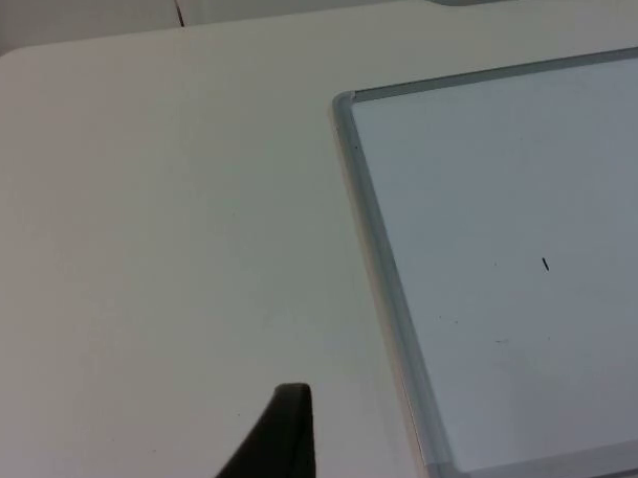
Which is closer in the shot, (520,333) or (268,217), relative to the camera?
(520,333)

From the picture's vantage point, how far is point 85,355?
1.448ft

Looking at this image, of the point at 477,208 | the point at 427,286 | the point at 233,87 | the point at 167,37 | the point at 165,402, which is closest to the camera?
the point at 165,402

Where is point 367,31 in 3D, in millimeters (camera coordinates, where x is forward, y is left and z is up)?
(692, -51, 221)

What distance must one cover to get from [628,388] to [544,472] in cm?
8.0

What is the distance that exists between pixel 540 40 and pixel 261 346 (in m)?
0.444

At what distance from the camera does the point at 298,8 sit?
738 millimetres

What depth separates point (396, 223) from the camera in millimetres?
502

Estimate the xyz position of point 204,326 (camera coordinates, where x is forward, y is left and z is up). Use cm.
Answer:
(45.1, 8.0, -6.2)

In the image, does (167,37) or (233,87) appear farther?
(167,37)

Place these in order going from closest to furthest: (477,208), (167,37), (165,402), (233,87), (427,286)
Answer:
(165,402)
(427,286)
(477,208)
(233,87)
(167,37)

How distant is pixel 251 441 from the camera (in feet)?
0.319

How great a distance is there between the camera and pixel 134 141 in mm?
591

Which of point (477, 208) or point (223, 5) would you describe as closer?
point (477, 208)

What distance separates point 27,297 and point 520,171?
0.395 m

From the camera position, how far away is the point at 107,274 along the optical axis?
48.7cm

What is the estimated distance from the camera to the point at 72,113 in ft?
2.050

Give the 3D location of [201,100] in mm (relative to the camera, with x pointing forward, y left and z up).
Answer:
(627, 113, 133)

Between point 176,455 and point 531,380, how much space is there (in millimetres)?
225

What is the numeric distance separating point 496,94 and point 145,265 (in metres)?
0.350

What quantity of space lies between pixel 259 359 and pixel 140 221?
6.63 inches

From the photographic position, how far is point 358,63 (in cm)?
65.5

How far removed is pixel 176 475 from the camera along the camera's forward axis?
382mm
